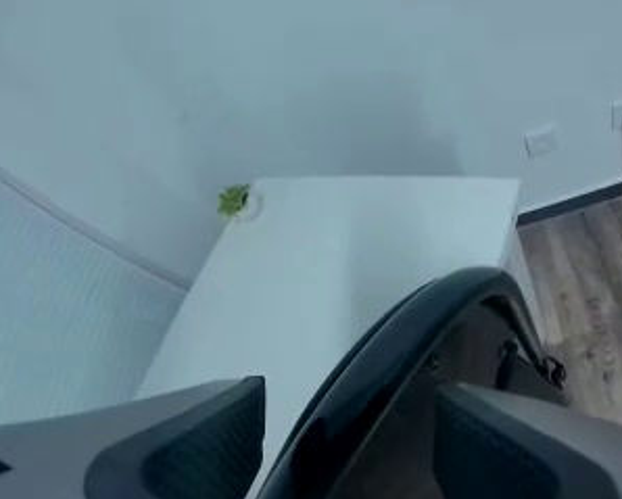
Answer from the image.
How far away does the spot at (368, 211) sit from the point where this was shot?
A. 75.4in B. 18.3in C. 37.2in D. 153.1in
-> B
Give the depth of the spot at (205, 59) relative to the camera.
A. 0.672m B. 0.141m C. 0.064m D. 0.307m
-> A
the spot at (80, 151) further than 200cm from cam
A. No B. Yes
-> A
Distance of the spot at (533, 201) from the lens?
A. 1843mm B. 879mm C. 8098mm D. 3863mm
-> B
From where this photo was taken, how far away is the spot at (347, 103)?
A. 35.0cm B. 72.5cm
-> B
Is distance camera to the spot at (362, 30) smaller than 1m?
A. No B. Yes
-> B
